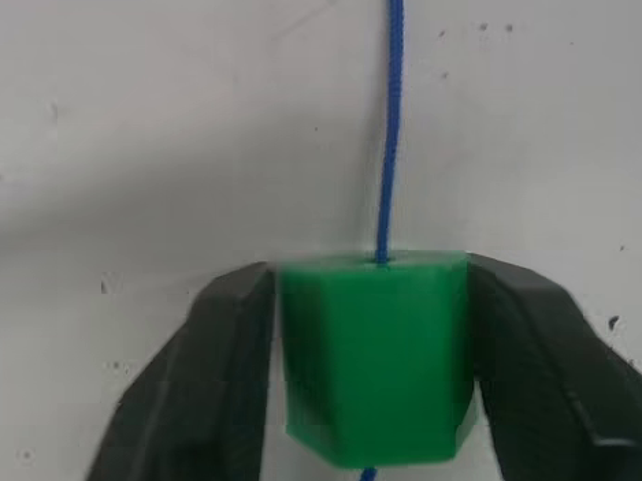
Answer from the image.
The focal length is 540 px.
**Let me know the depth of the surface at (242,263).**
Approx. 4.0 in

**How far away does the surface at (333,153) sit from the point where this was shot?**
Approx. 3.9 in

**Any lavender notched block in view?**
No

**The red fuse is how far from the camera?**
I can't spot any red fuse.

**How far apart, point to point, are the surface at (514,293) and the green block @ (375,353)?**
Approx. 0.9 in

